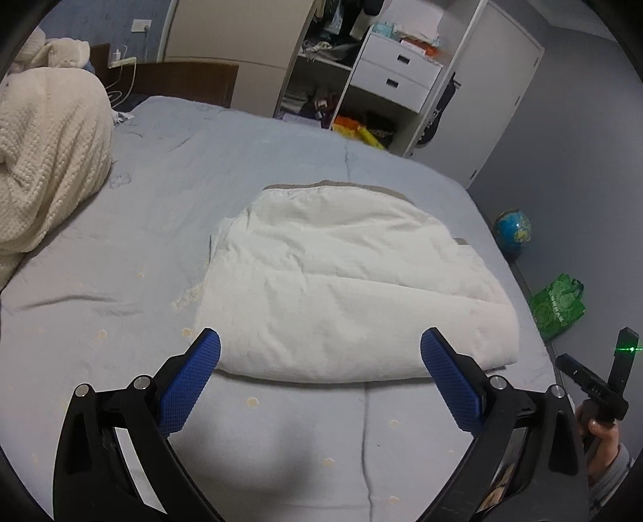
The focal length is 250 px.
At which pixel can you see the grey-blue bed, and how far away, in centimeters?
(161, 169), 46.8 centimeters

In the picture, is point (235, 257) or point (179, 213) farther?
point (179, 213)

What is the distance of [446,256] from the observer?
1.136 ft

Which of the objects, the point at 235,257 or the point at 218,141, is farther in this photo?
the point at 218,141

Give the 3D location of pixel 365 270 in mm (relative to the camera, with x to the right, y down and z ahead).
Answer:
(49, 7, 280)

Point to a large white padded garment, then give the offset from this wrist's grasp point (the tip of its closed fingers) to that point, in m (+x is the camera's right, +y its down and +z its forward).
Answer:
(346, 281), offset (0.026, -0.016, 0.137)

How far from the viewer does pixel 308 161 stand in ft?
2.220

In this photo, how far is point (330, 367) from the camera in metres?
0.239

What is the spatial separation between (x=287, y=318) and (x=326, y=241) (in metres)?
0.109

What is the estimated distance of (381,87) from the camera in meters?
1.215

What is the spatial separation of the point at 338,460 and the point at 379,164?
872mm

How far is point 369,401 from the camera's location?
0.859 ft

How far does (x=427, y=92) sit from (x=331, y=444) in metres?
1.731

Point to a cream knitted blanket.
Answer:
(48, 161)

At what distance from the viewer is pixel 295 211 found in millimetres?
328

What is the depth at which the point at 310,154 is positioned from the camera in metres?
0.714

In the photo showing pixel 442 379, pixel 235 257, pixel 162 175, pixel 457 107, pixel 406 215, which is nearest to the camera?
pixel 442 379

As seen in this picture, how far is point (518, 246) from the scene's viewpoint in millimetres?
1324

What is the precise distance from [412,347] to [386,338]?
3.8 cm

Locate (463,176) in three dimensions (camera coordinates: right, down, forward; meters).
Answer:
(1.435, -0.894, 2.136)
